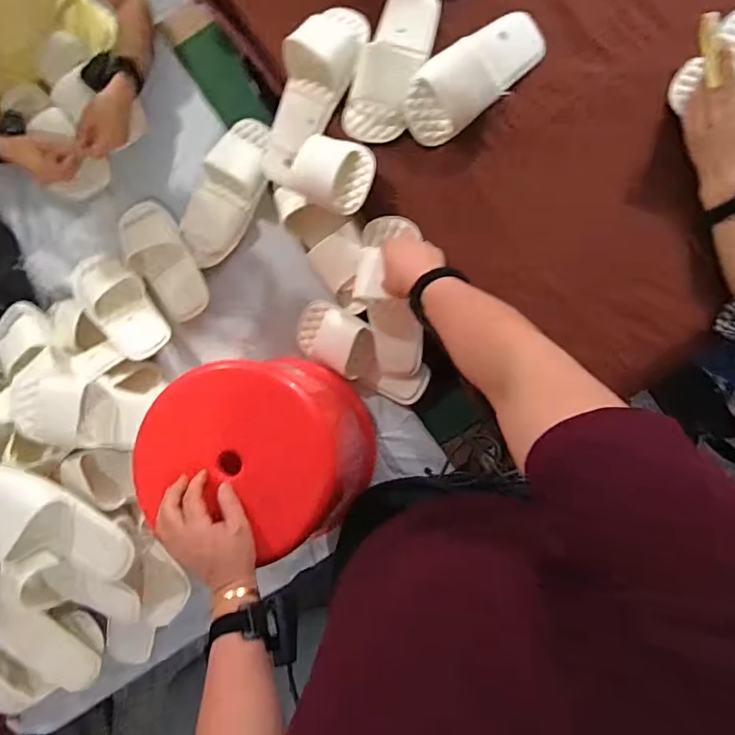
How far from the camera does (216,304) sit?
84.9 centimetres

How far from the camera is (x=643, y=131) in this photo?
71.8 centimetres

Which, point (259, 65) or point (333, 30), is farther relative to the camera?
point (259, 65)

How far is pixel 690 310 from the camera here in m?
0.667

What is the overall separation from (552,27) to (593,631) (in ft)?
2.776

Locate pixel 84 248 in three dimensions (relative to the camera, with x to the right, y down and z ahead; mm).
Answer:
(-523, -219, 911)

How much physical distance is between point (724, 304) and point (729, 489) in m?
0.532

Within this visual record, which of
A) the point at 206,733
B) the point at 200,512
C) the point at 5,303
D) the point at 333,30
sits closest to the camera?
the point at 206,733

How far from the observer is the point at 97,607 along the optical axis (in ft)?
2.477

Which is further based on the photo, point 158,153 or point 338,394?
point 158,153

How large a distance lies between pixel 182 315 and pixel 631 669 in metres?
0.765

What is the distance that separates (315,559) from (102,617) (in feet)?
1.162

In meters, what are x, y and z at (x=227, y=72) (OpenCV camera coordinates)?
(-0.251, -0.526, 0.881)

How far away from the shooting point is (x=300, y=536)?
57.9 cm

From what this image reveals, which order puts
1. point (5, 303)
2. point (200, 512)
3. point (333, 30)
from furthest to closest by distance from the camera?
point (5, 303) → point (333, 30) → point (200, 512)

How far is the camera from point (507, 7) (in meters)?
0.766

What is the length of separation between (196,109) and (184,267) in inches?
11.97

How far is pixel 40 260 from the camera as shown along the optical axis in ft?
2.877

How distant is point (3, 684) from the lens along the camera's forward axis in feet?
2.670

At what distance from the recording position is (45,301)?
2.809ft

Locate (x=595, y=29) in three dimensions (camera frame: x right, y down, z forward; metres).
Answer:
(0.347, -0.514, 0.747)

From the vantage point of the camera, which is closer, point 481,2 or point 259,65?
point 481,2

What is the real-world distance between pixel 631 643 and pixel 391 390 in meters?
0.535
